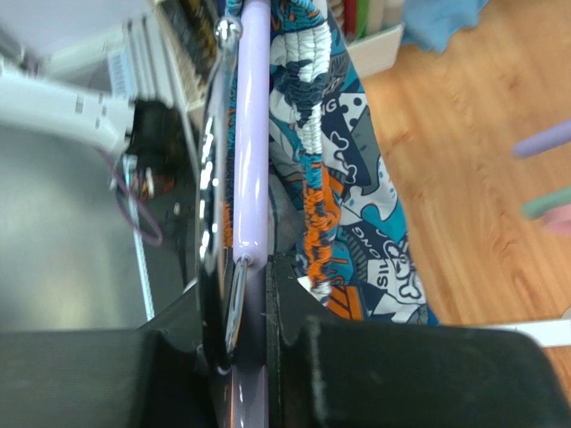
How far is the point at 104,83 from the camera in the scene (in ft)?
2.254

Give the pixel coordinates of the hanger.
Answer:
(253, 134)

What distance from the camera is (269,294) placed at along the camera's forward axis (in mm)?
97

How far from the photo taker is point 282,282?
0.107m

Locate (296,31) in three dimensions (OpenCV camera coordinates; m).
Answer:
(0.004, -0.075, 0.158)

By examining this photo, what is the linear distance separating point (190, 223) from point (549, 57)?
596mm

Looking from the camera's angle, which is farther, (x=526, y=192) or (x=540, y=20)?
(x=540, y=20)

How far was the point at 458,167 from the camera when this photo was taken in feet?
1.906

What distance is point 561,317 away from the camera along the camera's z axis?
1.701 ft

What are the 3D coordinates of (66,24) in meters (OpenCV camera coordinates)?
(-0.417, -0.361, 0.685)

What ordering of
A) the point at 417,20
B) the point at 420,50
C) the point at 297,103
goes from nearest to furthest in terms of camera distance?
1. the point at 297,103
2. the point at 417,20
3. the point at 420,50

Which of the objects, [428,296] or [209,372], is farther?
[428,296]

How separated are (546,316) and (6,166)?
89.7 centimetres

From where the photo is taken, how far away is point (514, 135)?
584mm

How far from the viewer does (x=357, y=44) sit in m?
0.547

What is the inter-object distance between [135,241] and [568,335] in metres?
0.603

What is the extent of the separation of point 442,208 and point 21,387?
593 millimetres

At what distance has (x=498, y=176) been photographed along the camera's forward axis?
57.2cm
